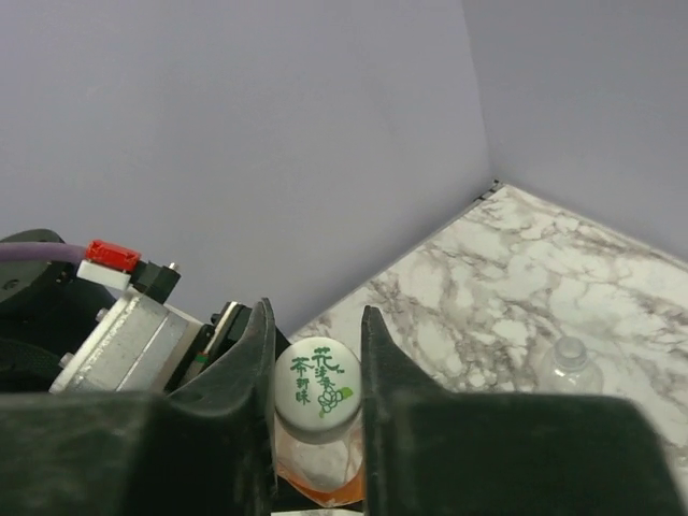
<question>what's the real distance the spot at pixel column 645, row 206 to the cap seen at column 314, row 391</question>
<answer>27.9 inches</answer>
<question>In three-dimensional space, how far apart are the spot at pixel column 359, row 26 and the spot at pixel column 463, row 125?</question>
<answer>11.7 inches</answer>
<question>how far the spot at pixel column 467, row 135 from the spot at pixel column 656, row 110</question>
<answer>13.5 inches</answer>
